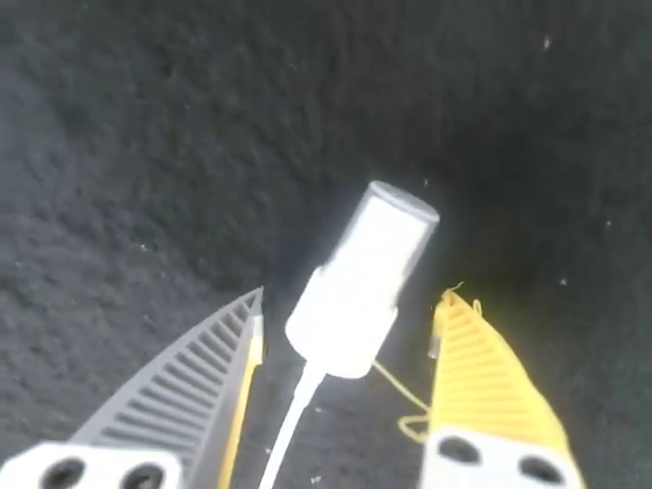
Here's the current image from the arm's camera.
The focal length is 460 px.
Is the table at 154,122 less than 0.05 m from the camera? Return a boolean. false
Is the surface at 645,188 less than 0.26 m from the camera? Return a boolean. true
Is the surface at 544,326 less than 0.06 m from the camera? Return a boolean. false
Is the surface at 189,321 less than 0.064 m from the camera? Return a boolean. false
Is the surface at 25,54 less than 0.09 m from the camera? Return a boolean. false
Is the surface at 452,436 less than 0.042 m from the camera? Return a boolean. false
